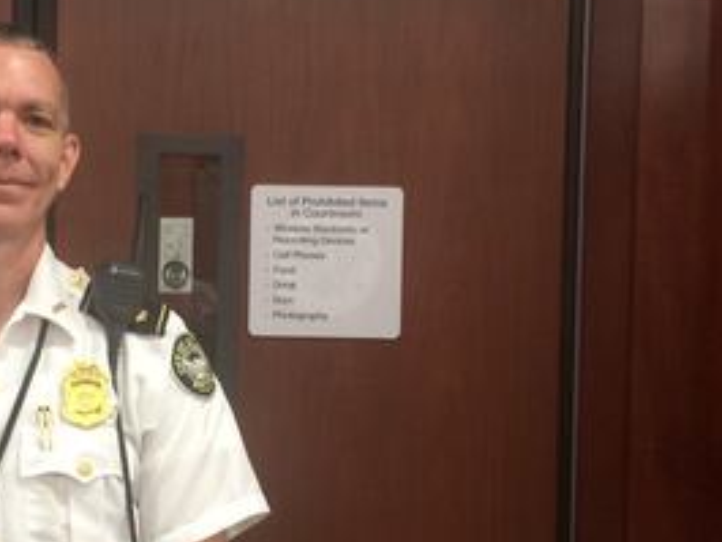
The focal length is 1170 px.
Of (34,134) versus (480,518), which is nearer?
(34,134)

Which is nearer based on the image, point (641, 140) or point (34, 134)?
point (34, 134)

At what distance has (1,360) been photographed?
1.50 metres

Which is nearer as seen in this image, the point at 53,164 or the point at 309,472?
the point at 53,164

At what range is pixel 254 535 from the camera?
2.23 metres

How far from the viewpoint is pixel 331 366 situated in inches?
88.4

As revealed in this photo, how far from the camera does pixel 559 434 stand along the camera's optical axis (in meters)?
2.30

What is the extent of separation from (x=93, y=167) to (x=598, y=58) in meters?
0.96

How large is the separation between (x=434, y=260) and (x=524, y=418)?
1.14ft

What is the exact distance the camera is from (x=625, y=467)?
7.37 ft

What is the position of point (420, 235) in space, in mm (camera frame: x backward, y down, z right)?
(-2271, -67, 110)

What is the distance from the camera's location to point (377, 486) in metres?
2.26

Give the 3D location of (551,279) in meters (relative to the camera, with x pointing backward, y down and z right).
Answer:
(-2.30, 0.02, 0.36)

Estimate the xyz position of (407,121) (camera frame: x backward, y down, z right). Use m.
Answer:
(-2.27, -0.28, 0.08)

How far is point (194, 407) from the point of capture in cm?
155

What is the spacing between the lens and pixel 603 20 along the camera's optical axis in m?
2.25

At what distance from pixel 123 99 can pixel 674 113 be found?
1.01 m

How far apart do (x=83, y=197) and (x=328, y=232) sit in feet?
1.55

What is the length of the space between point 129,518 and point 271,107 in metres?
0.98

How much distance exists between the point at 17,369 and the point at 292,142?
0.89 meters

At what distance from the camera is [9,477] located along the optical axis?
57.0 inches
